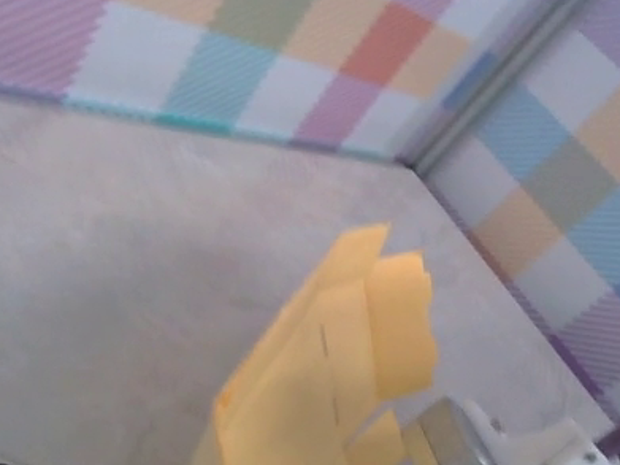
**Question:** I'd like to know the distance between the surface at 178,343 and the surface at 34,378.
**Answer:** 0.090 metres.

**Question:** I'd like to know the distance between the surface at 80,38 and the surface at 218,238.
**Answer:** 0.176 metres.

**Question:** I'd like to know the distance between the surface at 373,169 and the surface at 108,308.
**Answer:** 0.453 metres.

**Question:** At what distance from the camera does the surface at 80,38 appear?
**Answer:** 0.462 metres.

